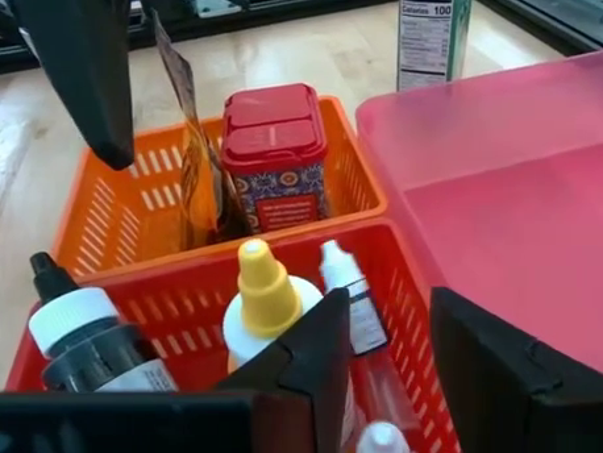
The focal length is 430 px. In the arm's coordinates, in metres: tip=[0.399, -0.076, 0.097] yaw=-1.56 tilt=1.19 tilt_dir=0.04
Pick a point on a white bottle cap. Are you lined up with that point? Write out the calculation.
White bottle cap: pixel (381, 445)
Going straight down, the gripper lands at: (392, 433)
Gap right in the picture ≈ -0.004 m
Gap up in the picture ≈ -0.017 m
Picture right, in the arm's axes = (cos(yaw), sin(yaw)) = (cos(-1.56), sin(-1.56)) = (0.011, -1.000)
Picture up, in the arm's axes = (-sin(yaw), cos(yaw)) = (1.000, 0.011)
Move = gap right · picture right + gap up · picture up = -0.004 · (0.011, -1.000) + (-0.017) · (1.000, 0.011) = (-0.017, 0.004) m
Target = tip + move = (0.399, -0.076) + (-0.017, 0.004) = (0.382, -0.072) m
Length of the move = √((-0.017)² + 0.004²) = 0.017 m
Lined up (within 0.02 m)? 0.017 < 0.02, so yes
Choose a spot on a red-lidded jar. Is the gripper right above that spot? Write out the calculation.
Red-lidded jar: pixel (273, 150)
Going straight down, the gripper lands at: (392, 433)
Gap right in the picture ≈ -0.044 m
Gap up in the picture ≈ 0.091 m
Picture right, in the arm's axes = (cos(yaw), sin(yaw)) = (cos(-1.56), sin(-1.56)) = (0.011, -1.000)
Picture up, in the arm's axes = (-sin(yaw), cos(yaw)) = (1.000, 0.011)
Move = gap right · picture right + gap up · picture up = -0.044 · (0.011, -1.000) + 0.091 · (1.000, 0.011) = (0.091, 0.045) m
Target = tip + move = (0.399, -0.076) + (0.091, 0.045) = (0.490, -0.031) m
Length of the move = √(0.091² + 0.045²) = 0.102 m
Lined up (within 0.02 m)? 0.102 ≥ 0.02, so no
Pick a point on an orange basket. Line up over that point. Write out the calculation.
Orange basket: pixel (136, 210)
Going straight down, the gripper lands at: (392, 433)
Gap right in the picture ≈ -0.149 m
Gap up in the picture ≈ 0.138 m
Picture right, in the arm's axes = (cos(yaw), sin(yaw)) = (cos(-1.56), sin(-1.56)) = (0.011, -1.000)
Picture up, in the arm's axes = (-sin(yaw), cos(yaw)) = (1.000, 0.011)
Move = gap right · picture right + gap up · picture up = -0.149 · (0.011, -1.000) + 0.138 · (1.000, 0.011) = (0.136, 0.151) m
Target = tip + move = (0.399, -0.076) + (0.136, 0.151) = (0.535, 0.075) m
Length of the move = √(0.136² + 0.151²) = 0.203 m
Lined up already (within 0.02 m)? 0.203 ≥ 0.02, so no
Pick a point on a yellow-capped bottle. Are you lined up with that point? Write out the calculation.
Yellow-capped bottle: pixel (262, 302)
Going straight down, the gripper lands at: (392, 433)
Gap right in the picture ≈ -0.028 m
Gap up in the picture ≈ -0.009 m, ignoring height (the point only appears above the landing spot because of the viewpoint)
Picture right, in the arm's axes = (cos(yaw), sin(yaw)) = (cos(-1.56), sin(-1.56)) = (0.011, -1.000)
Picture up, in the arm's axes = (-sin(yaw), cos(yaw)) = (1.000, 0.011)
Move = gap right · picture right + gap up · picture up = -0.028 · (0.011, -1.000) + (-0.009) · (1.000, 0.011) = (-0.009, 0.028) m
Target = tip + move = (0.399, -0.076) + (-0.009, 0.028) = (0.390, -0.048) m
Length of the move = √((-0.009)² + 0.028²) = 0.029 m
Lined up (within 0.02 m)? 0.029 ≥ 0.02, so no
